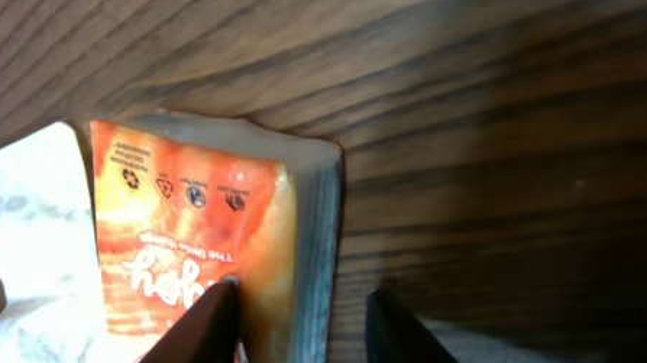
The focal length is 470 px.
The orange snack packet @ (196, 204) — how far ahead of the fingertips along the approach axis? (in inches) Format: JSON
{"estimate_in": 0.5}

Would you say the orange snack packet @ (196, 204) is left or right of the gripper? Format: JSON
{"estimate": "left"}

